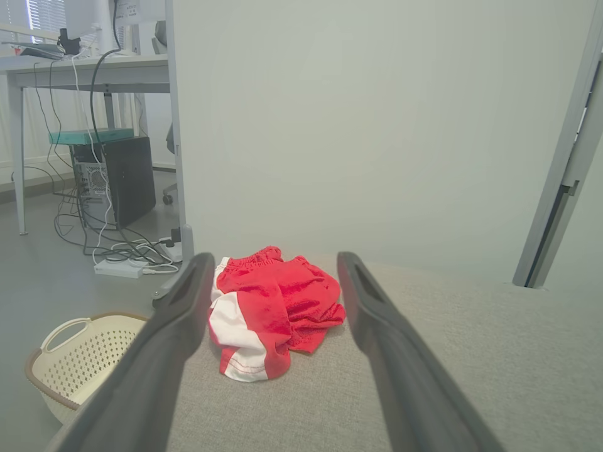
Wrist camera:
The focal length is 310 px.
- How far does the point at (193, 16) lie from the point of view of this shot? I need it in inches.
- 32.4 inches.
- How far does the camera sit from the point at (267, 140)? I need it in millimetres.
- 867 millimetres.
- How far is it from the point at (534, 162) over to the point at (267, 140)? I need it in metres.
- 0.634 metres.
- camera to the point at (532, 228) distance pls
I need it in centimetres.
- 73.7 centimetres.
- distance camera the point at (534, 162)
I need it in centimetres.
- 69.8 centimetres.
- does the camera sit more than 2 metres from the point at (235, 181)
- No.
